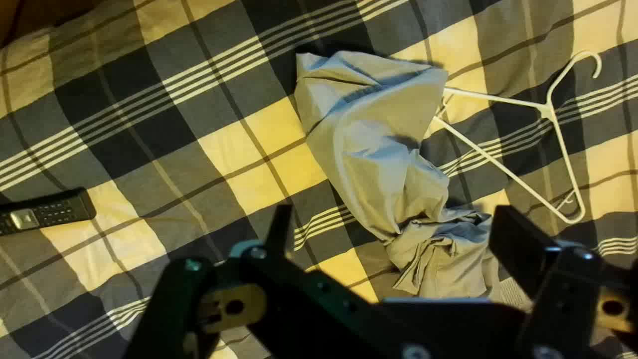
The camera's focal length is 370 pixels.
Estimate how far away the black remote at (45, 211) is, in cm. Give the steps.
True span ≈ 5.1 cm
Endpoints: (43, 196), (48, 227)
Span in pixels = √((48 − 43)² + (227 − 196)²) = 31 px
Depth = focal length × true span ÷ span in pixels = 370 × 5.1 ÷ 31 = 60.9 cm
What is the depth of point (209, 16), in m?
0.519
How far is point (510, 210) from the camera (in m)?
0.149
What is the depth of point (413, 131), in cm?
59.5
